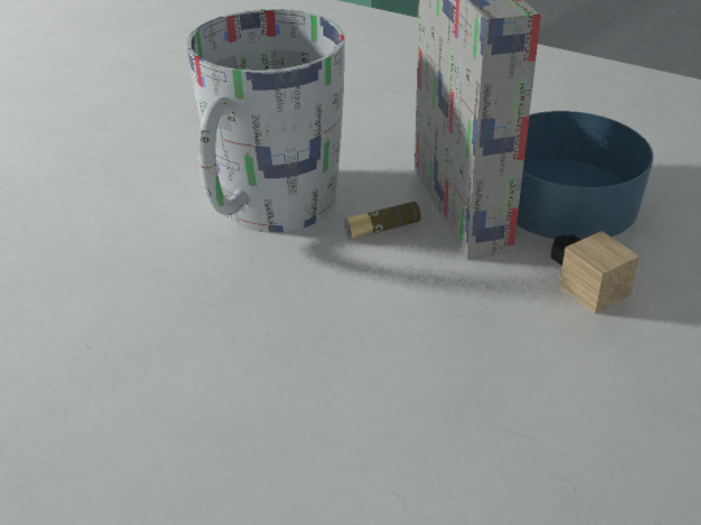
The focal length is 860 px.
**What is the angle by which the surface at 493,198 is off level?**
about 90 deg

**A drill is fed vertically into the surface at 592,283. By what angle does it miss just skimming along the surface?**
about 0 deg

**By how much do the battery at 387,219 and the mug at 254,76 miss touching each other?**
about 2.0 cm

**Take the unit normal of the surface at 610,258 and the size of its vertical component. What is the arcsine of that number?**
about 90 deg

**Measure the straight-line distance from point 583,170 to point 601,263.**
about 14.8 cm

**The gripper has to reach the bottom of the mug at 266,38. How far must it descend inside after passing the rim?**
about 11.3 cm

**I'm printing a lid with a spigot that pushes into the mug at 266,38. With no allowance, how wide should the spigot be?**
about 9.2 cm

